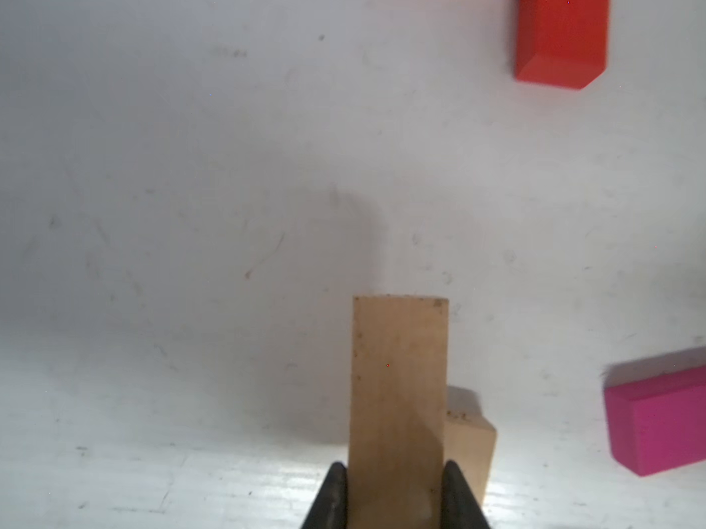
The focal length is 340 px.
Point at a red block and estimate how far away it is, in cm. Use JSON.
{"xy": [564, 22], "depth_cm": 11.9}
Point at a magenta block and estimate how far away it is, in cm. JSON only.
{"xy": [694, 414], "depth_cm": 12.8}
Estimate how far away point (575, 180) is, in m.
0.136
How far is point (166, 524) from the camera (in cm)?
12.1
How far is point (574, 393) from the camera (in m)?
0.138
